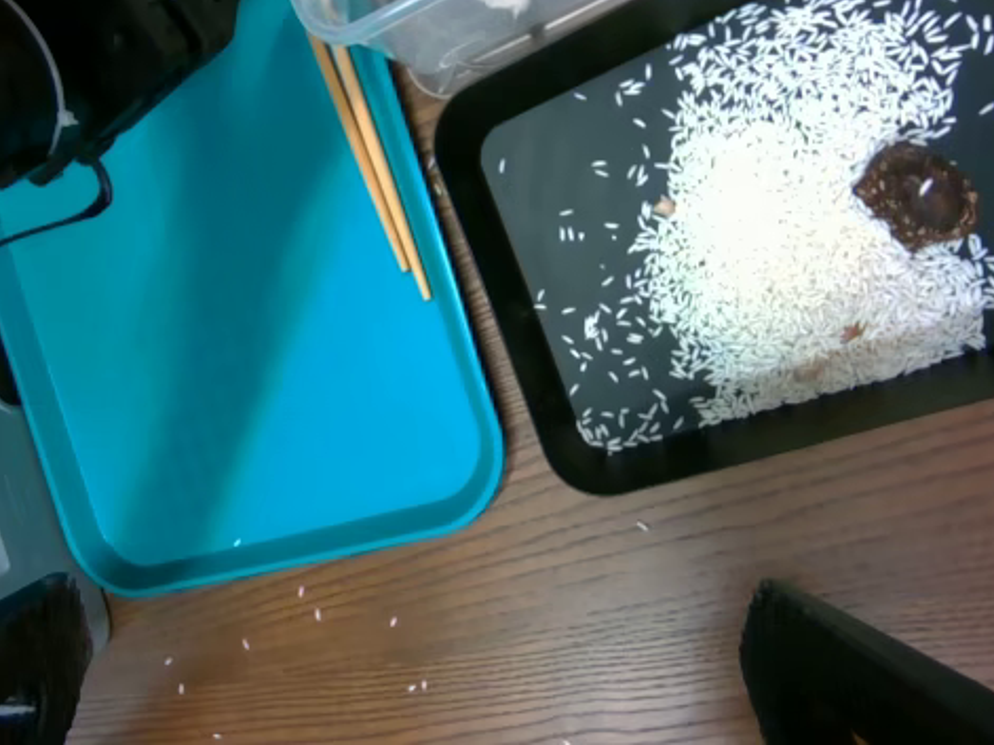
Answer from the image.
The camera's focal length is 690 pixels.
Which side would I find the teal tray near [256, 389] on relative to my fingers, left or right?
Left
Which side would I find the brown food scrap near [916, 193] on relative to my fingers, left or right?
Right
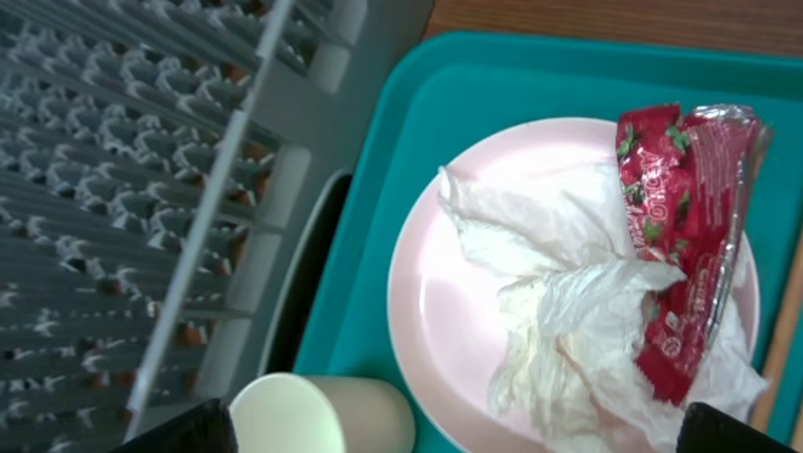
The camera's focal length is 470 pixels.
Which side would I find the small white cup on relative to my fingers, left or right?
Left
